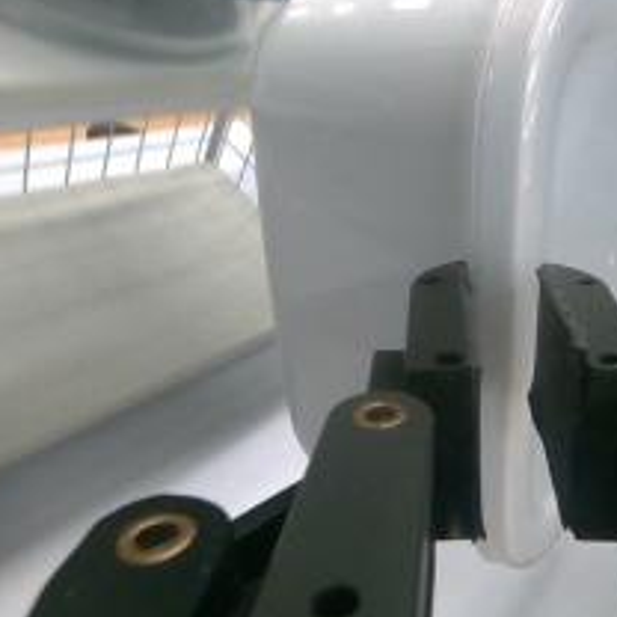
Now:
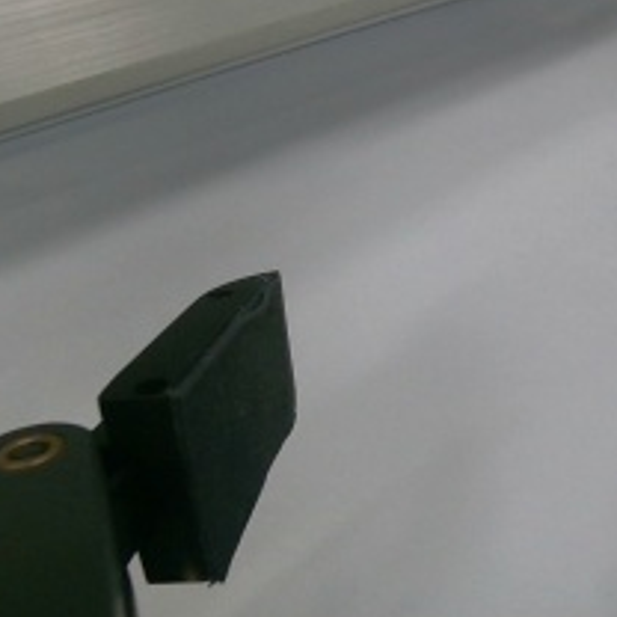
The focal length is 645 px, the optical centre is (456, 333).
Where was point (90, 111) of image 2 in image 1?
out of view
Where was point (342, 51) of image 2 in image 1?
[61, 458]
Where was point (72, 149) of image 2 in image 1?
out of view
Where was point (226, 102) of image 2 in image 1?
out of view
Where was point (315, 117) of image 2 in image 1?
[30, 531]
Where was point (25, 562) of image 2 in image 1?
on the gripper
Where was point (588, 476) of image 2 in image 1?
out of view
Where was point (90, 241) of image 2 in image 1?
out of view
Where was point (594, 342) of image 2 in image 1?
out of view
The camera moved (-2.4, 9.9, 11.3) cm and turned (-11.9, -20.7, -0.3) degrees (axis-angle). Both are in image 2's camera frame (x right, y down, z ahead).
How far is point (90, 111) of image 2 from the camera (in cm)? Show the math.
In image 1: out of view, so can't triangulate
Estimated depth ≈ 20.5 cm
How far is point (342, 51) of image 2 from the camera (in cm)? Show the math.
In image 1: (61, 458)
Lens distortion: small
Corrected for the turn = (61, 458) rotated by (11.9, 20.7, 0.3) degrees = (337, 313)
Shift in y = 313 - 51 = 262 px
Pixels from centre = 313 - 333 = -20 px
Depth = (focal length * move down - pixels from centre * move ahead) / shift = (645 * 9.9 - (-20) * 11.3) / 262 = (6385.5 - (-226)) / 262 = 6611.5 / 262 = 25.2 cm
